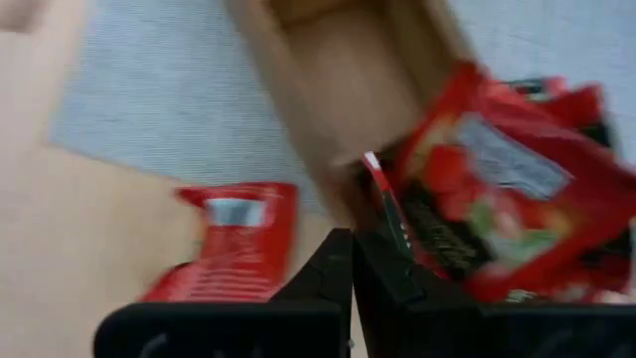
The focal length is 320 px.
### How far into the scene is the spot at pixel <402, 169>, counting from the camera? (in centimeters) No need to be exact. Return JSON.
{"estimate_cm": 12}

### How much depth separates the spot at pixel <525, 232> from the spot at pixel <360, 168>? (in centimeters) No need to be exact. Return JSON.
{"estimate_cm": 3}

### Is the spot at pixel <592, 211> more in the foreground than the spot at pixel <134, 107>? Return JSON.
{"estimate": true}

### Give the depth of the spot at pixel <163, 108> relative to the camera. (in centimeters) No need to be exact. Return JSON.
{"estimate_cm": 16}

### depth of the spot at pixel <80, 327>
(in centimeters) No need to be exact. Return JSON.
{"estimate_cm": 14}

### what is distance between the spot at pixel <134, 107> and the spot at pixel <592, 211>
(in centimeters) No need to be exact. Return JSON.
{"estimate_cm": 19}

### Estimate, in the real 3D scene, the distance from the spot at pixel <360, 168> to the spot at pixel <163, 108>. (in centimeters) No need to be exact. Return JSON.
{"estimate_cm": 11}

